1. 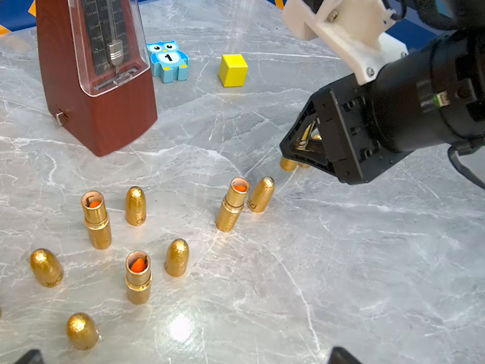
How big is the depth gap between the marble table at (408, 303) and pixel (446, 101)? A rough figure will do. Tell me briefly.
Estimated 4 inches.
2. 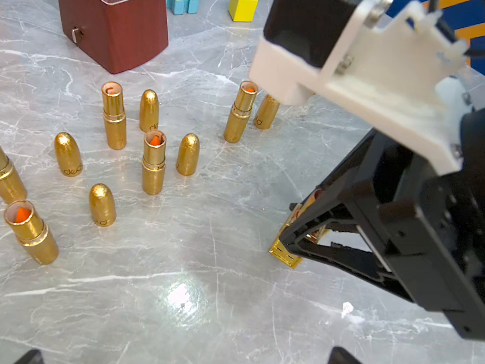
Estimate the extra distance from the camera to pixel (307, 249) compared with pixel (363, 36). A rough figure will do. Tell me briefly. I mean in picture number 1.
About 3 inches.
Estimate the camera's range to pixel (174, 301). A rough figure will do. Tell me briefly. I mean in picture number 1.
9 inches or so.
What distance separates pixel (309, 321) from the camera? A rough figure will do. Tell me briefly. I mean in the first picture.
Approximately 10 inches.
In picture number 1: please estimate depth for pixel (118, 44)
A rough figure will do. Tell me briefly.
Roughly 10 inches.
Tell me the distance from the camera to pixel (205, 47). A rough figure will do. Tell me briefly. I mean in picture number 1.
Close to 19 inches.
